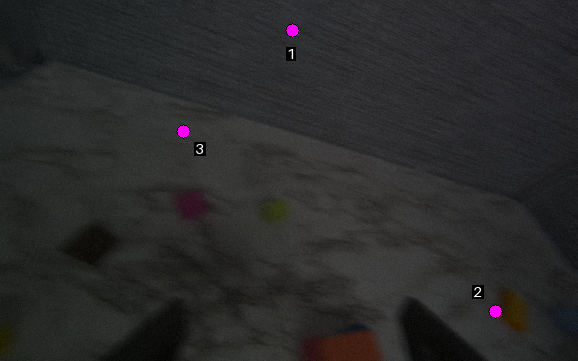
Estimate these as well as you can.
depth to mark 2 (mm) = 341
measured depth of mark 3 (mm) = 368
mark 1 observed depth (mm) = 388
